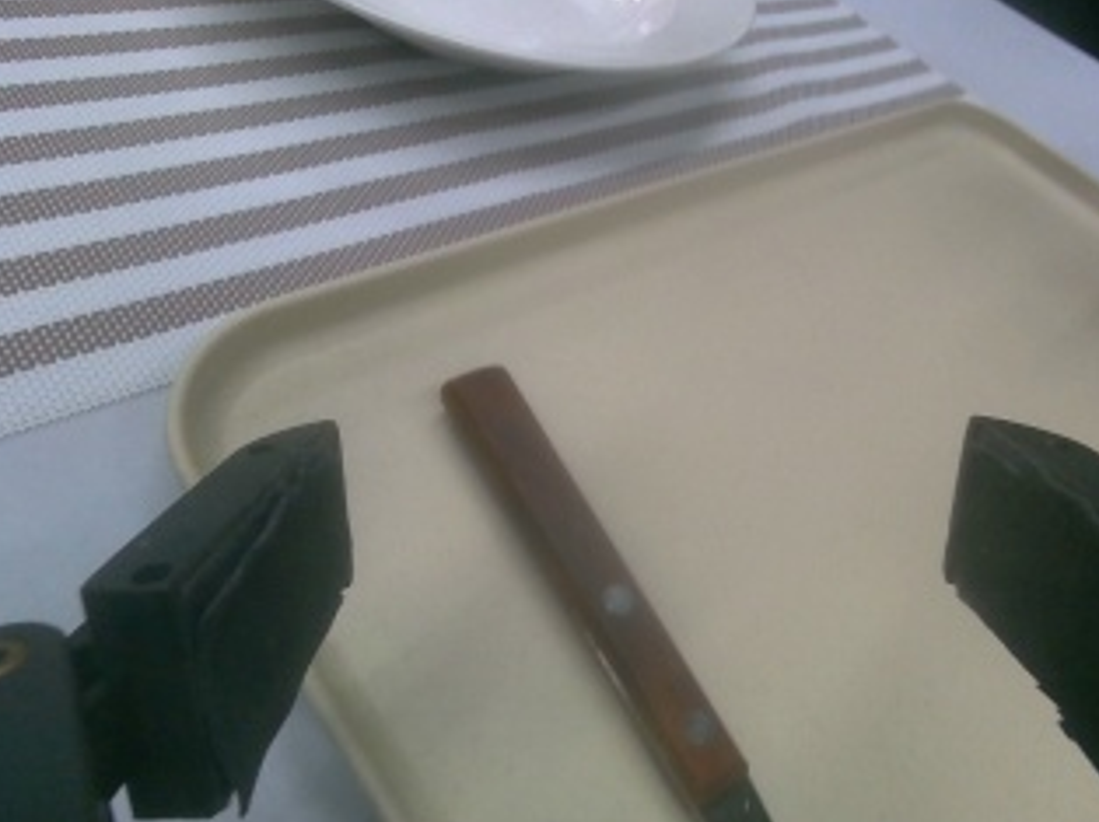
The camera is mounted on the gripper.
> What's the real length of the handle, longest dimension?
3.9 inches
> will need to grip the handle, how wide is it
0.6 inches
